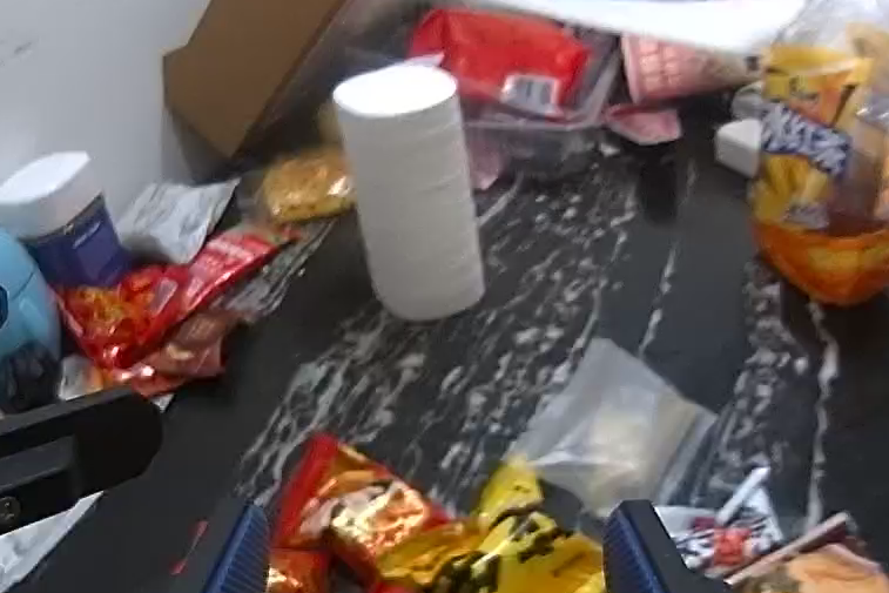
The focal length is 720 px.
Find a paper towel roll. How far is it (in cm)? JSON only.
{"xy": [402, 127], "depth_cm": 34.7}
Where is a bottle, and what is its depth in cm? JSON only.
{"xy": [852, 101], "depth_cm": 30.0}
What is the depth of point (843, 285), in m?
0.359
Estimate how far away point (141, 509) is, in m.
0.328
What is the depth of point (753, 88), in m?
0.541
